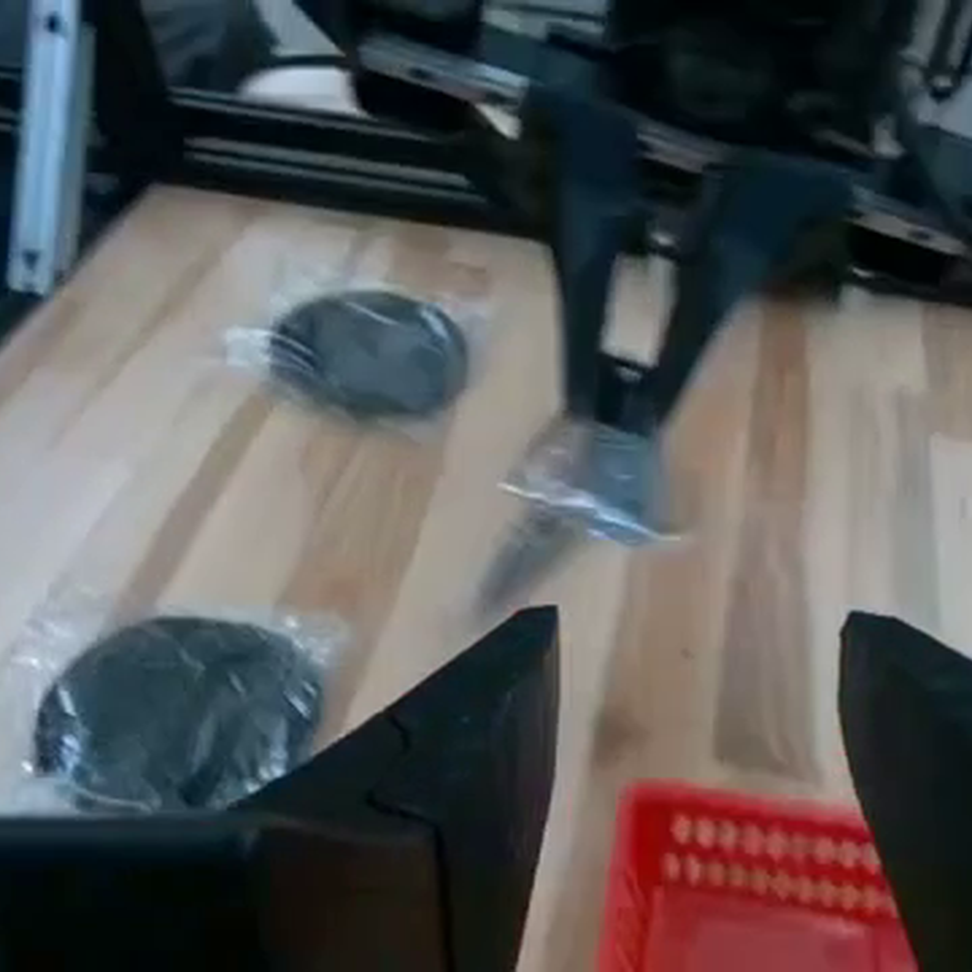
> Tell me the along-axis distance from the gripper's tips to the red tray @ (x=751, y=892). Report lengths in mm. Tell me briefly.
Roughly 117 mm.
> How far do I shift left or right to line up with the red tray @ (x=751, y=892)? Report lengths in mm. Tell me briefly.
Looks like 32 mm to the right.
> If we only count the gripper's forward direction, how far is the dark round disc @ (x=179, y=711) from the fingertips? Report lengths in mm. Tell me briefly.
Close to 162 mm.
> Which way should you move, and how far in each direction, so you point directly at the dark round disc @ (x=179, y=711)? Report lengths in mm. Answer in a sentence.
You'd go 165 mm to the left and 124 mm down.
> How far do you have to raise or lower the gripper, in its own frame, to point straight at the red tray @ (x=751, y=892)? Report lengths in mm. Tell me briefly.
Roughly 160 mm down.
